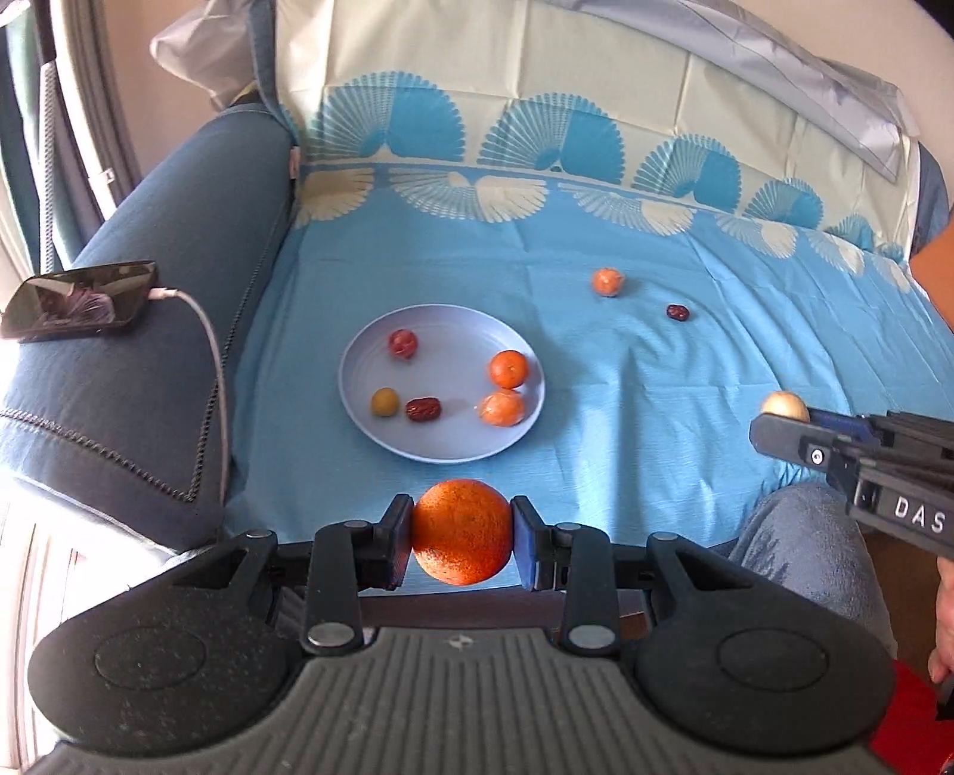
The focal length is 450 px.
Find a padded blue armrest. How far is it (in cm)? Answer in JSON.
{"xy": [111, 423], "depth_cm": 22.5}
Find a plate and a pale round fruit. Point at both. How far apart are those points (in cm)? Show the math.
Plate: pixel (458, 340), depth ≈ 46.4 cm
Pale round fruit: pixel (386, 402), depth ≈ 39.3 cm
Gap in the image plane ≈ 9.0 cm
Depth gap = 46.4 − 39.3 = 7.1 cm
Distance = √(gap in the image plane² + depth gap²) = √(9.0² + 7.1²) = 11.5 cm
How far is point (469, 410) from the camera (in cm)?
41.3
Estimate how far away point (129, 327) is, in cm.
25.8
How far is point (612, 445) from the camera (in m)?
0.398
